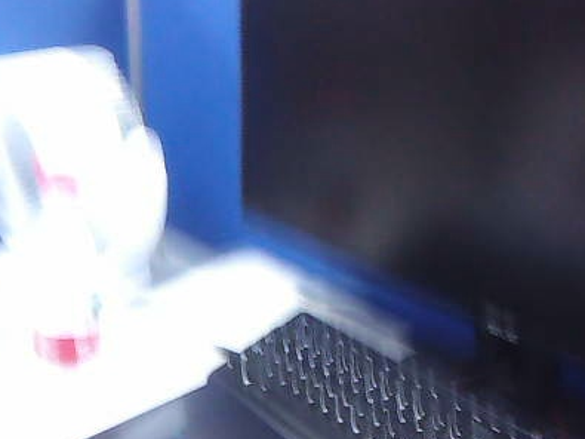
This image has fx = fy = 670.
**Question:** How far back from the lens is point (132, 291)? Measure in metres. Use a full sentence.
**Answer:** Point (132, 291) sits 0.879 meters from the camera.

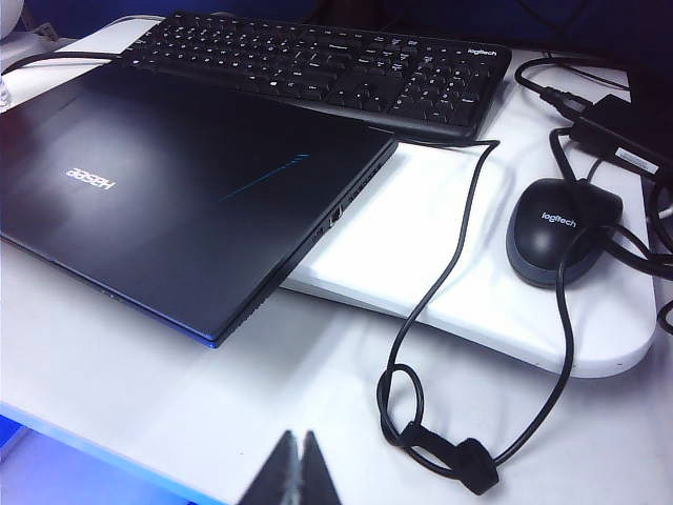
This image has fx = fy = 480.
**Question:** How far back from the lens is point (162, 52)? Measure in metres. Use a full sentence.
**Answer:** Point (162, 52) sits 0.555 meters from the camera.

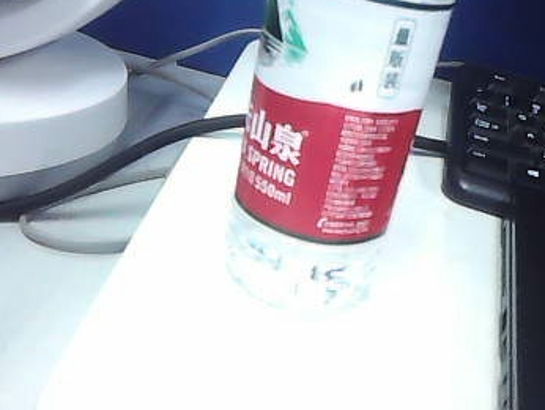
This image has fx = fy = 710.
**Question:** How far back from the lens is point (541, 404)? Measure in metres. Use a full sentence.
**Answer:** Point (541, 404) sits 0.221 meters from the camera.

